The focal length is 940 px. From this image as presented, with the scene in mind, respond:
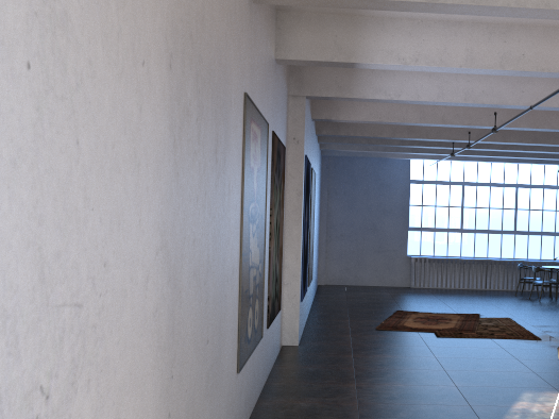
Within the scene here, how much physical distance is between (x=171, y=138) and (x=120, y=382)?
126cm

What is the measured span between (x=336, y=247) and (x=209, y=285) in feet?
68.0

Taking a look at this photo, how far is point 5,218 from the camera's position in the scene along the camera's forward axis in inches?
86.0

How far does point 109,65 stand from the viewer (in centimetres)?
310

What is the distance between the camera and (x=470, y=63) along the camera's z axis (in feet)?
33.3

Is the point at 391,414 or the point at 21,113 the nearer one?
the point at 21,113

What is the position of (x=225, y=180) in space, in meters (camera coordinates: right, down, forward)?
(-0.34, -0.18, 6.19)

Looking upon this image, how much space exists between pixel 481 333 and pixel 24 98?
13.5 metres

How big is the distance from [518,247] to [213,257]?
70.6ft

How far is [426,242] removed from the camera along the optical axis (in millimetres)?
26132

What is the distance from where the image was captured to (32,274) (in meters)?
2.37

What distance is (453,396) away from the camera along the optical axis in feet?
31.1

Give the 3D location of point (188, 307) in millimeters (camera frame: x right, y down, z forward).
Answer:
(-447, 492, 4778)

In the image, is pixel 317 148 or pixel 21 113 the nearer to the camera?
pixel 21 113

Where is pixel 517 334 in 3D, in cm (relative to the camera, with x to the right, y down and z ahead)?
(386, 203, 1493)

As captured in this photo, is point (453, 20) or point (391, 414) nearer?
point (391, 414)

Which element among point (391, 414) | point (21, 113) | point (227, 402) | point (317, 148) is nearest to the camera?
point (21, 113)

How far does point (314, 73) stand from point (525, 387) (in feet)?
17.7

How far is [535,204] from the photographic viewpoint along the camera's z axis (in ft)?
85.1

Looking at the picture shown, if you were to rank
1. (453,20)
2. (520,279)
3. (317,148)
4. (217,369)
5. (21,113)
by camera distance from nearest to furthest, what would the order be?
(21,113) < (217,369) < (453,20) < (317,148) < (520,279)

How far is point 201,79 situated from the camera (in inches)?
198

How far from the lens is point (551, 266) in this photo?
23.9m

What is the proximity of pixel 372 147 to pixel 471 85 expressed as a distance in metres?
9.60
